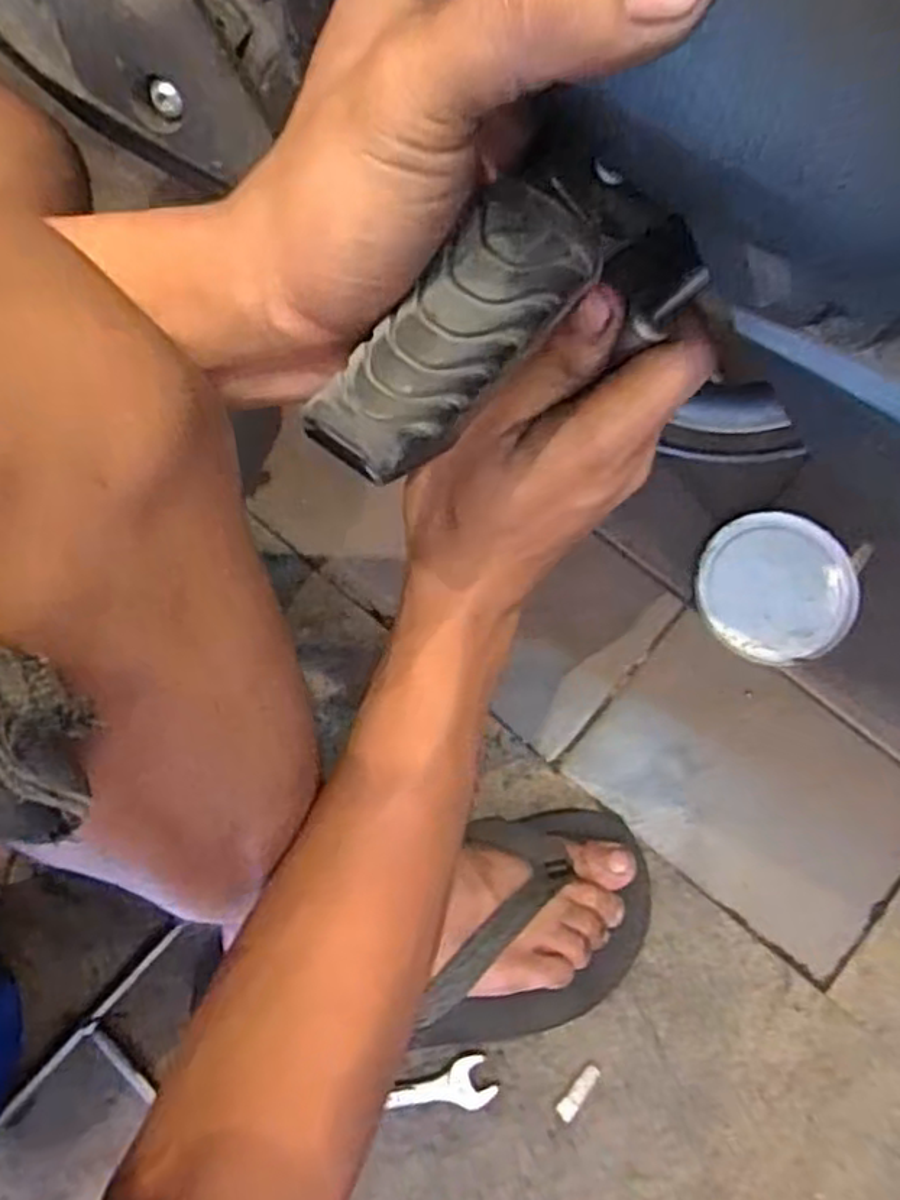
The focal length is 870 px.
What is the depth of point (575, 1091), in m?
0.509
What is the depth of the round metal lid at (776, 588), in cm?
57.8
